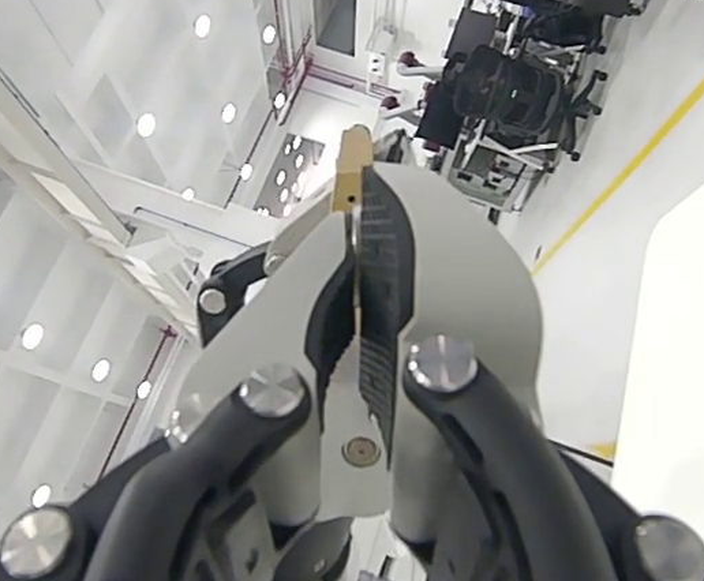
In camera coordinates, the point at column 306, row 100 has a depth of 813.0 centimeters.
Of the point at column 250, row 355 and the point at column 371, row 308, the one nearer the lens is the point at column 250, row 355.
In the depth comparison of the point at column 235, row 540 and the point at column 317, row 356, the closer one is the point at column 235, row 540.
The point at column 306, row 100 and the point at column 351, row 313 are 838.6 centimeters apart.
